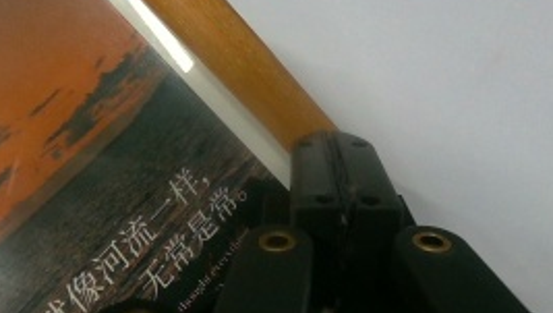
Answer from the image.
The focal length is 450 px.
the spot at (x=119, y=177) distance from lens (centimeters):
9.0
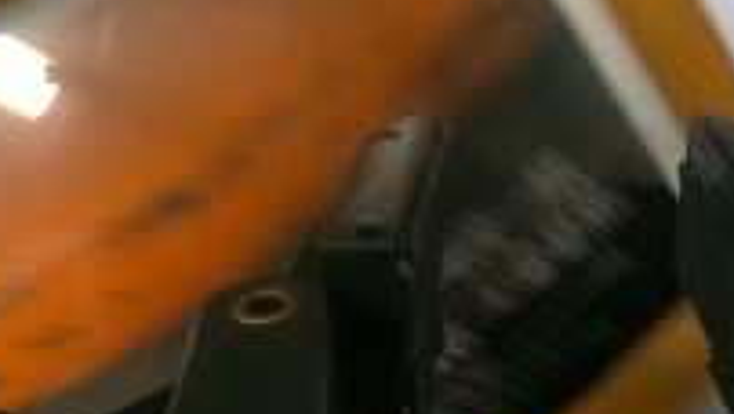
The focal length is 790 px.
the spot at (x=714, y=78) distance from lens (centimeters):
13.8
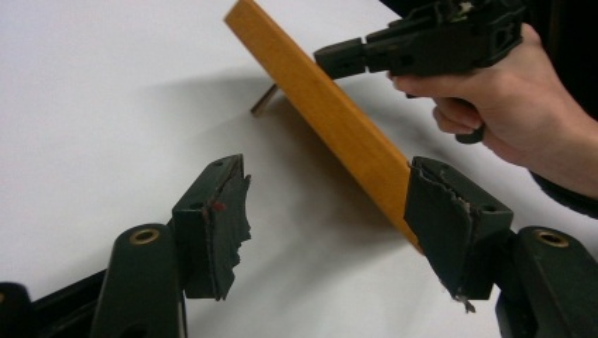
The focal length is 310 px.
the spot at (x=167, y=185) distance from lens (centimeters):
18.2
